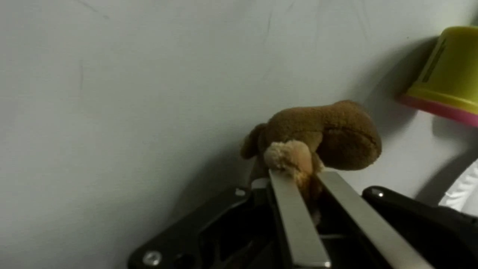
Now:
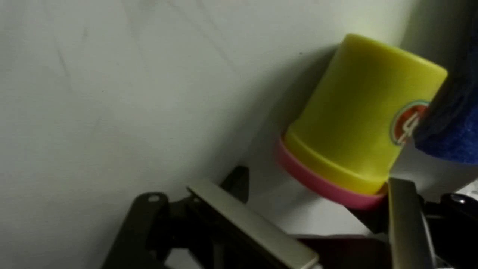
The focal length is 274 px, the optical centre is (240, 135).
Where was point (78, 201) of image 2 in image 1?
[224, 143]
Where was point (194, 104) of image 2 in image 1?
[336, 69]
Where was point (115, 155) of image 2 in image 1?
[269, 103]
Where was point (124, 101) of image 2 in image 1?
[294, 61]
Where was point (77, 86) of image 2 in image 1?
[271, 45]
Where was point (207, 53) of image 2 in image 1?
[357, 34]
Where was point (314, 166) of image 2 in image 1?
[434, 100]
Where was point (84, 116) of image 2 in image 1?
[264, 69]
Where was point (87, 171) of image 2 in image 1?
[244, 115]
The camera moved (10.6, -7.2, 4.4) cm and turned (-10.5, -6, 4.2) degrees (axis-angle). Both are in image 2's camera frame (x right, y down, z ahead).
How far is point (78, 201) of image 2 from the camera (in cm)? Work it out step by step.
Match in image 1: (224, 143)
Lens distortion: small
Corrected for the turn = (224, 143) rotated by (10.5, 6, -4.2) degrees = (252, 93)
Shift in x = 252 − 78 = 174 px
Pixels from centre = 252 − 240 = 12 px
Depth = (focal length × move right − pixels from centre × move ahead) / shift = (274 × 10.6 − 12 × 4.4) / 174 = (2904.4 − 52.8) / 174 = 2851.6 / 174 = 16.4 cm
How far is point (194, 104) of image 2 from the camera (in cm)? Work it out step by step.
Match in image 1: (336, 69)
Lens distortion: small
Corrected for the turn = (336, 69) rotated by (10.5, 6, -4.2) degrees = (370, -1)
Shift in x = 370 − 194 = 176 px
Pixels from centre = 370 − 240 = 130 px
Depth = (focal length × move right − pixels from centre × move ahead) / shift = (274 × 10.6 − 130 × 4.4) / 176 = (2904.4 − 572) / 176 = 2332.4 / 176 = 13.3 cm
